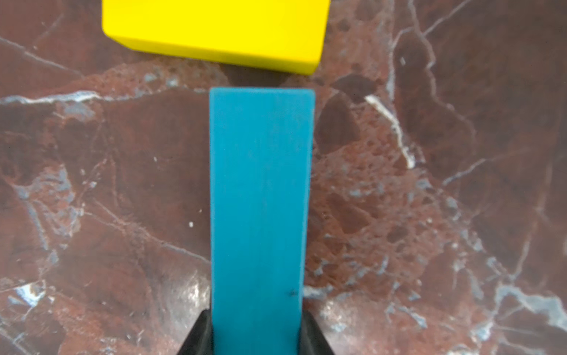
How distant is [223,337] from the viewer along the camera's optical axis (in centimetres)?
8.0

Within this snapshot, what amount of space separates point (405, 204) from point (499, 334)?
0.196ft

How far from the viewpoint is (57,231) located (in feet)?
0.289

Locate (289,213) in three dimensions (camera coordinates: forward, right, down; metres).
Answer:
(0.074, 0.001, 0.010)

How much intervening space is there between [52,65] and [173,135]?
48 mm

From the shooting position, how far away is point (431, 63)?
8.3cm

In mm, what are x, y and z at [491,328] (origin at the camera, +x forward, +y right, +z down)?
(102, 76, 52)

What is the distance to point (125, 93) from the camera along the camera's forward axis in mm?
80

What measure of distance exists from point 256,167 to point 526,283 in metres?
0.104

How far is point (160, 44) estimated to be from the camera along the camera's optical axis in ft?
0.218

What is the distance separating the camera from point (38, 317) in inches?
3.72

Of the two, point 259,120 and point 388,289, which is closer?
point 259,120

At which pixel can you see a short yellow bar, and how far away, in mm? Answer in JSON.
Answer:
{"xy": [217, 8], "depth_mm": 63}

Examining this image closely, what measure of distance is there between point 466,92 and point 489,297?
6.9cm

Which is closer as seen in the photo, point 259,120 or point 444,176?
point 259,120

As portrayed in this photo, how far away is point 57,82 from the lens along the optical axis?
0.256 feet

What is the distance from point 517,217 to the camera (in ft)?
0.307
